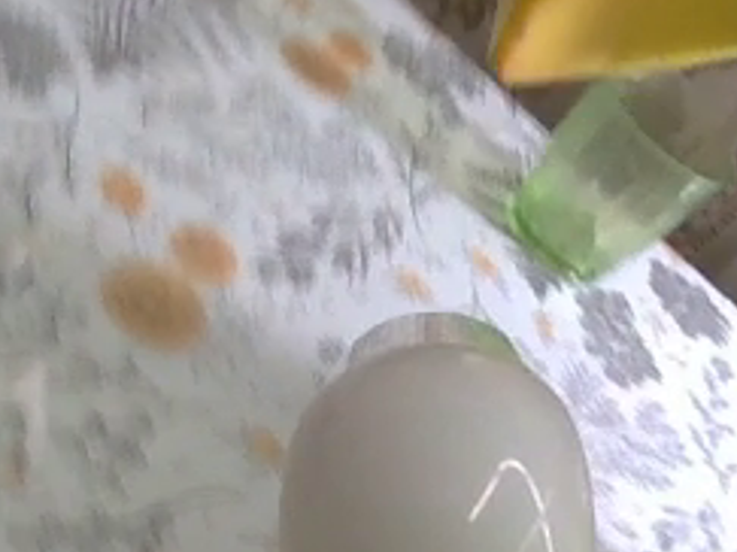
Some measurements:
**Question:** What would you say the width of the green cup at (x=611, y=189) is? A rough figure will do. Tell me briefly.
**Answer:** The true width of the green cup at (x=611, y=189) is 10 cm.

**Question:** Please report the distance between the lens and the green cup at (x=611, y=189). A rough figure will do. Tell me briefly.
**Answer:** The green cup at (x=611, y=189) is at a depth of 57 cm.

